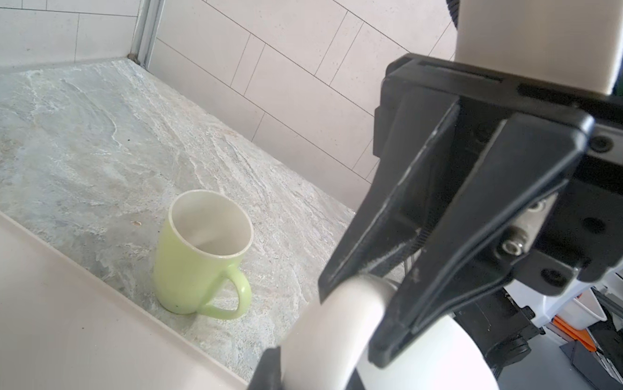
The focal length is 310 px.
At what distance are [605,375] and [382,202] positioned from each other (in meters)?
0.872

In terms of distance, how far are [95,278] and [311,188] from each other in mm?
433

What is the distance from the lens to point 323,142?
718mm

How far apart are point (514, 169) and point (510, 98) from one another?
30mm

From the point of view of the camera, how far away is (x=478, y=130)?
11.6 centimetres

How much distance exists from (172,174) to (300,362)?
451mm

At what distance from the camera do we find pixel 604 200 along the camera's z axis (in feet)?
0.355

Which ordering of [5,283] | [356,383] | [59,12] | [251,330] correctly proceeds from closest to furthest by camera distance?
[356,383] → [5,283] → [251,330] → [59,12]

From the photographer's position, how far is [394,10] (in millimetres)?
582

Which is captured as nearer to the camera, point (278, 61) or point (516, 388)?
point (516, 388)

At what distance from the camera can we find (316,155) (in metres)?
0.734

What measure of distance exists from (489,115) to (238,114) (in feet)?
2.247

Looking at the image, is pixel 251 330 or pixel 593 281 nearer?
pixel 593 281

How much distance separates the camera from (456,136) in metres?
0.122

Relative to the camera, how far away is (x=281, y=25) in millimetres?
634

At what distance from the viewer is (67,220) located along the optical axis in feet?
1.092

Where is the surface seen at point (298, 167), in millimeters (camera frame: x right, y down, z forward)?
(-35, -62, 756)

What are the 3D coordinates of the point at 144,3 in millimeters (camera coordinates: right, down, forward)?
(-359, -382, 644)

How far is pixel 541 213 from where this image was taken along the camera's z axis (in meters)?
0.109

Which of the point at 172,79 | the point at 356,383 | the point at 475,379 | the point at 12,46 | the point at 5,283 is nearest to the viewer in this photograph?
the point at 356,383

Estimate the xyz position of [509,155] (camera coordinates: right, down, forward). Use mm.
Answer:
(60, -11, 97)

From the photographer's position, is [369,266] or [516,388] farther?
[516,388]

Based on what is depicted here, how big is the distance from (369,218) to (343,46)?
599mm
